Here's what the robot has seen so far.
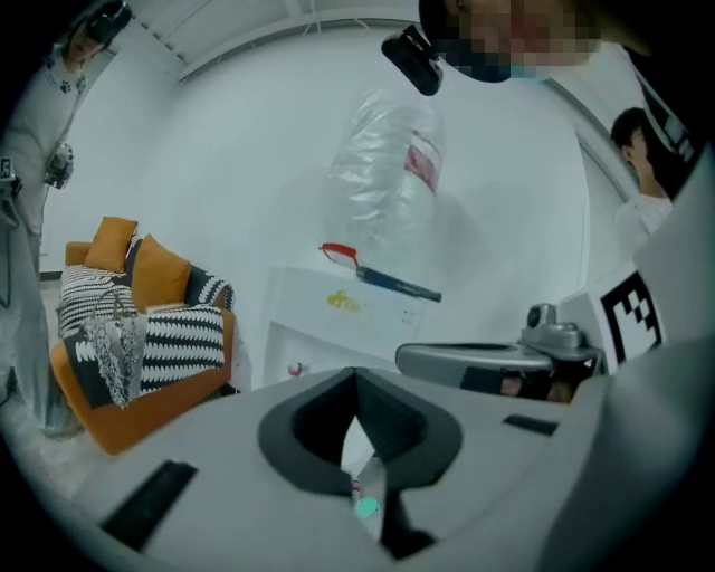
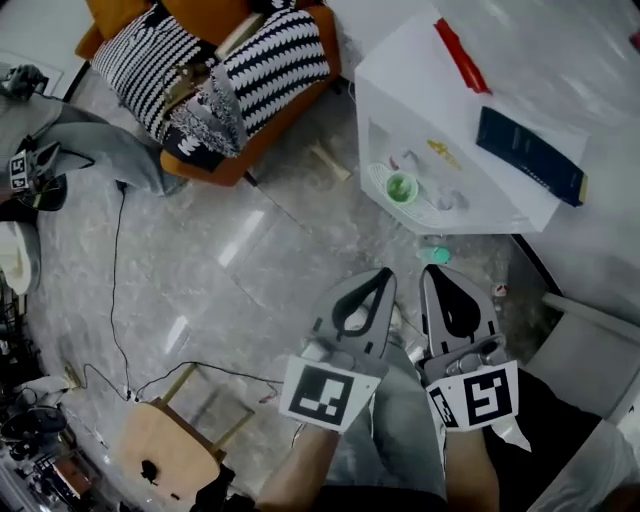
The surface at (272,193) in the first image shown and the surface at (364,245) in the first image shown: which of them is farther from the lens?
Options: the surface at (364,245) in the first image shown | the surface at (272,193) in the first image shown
the surface at (272,193) in the first image shown
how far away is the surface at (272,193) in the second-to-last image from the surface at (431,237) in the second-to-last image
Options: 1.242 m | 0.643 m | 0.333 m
0.643 m
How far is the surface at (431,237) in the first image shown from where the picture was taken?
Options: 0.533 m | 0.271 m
0.533 m
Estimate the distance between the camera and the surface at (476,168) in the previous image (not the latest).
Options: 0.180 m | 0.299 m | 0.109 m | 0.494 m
0.494 m
